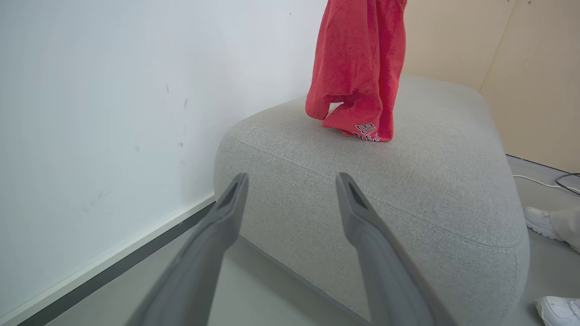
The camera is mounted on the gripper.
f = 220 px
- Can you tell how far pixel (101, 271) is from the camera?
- 44.3 cm
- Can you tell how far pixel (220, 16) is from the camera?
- 48.2 cm
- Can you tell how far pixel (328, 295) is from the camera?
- 40.8 cm
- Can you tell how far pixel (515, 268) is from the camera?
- 25.1 cm
